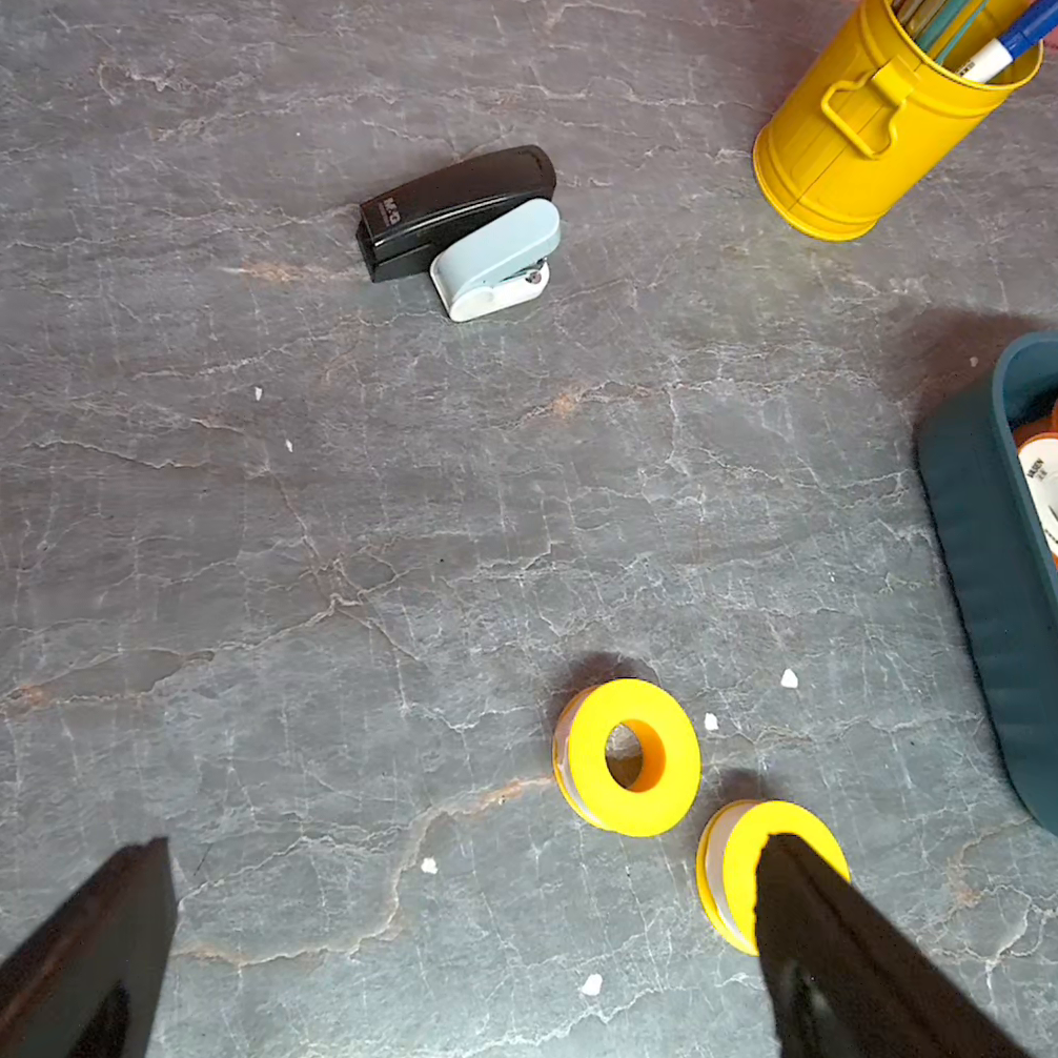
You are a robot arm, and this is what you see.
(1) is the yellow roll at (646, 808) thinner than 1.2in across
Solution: No
